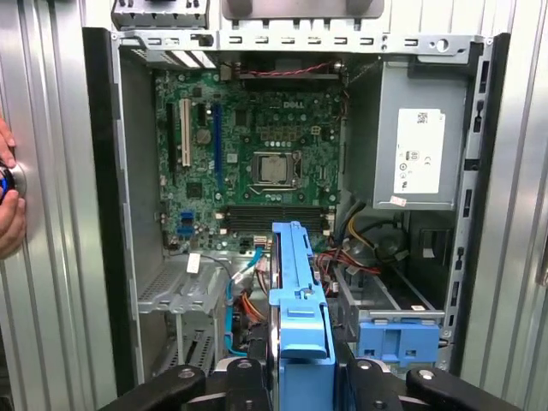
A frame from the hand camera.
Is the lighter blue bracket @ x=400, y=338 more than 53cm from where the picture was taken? no
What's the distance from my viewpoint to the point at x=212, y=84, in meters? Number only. 0.437
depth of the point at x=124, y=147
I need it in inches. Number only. 12.1
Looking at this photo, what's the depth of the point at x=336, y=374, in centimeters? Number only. 12.3
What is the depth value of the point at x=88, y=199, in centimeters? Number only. 48.8
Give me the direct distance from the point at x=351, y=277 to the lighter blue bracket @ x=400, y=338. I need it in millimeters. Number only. 117
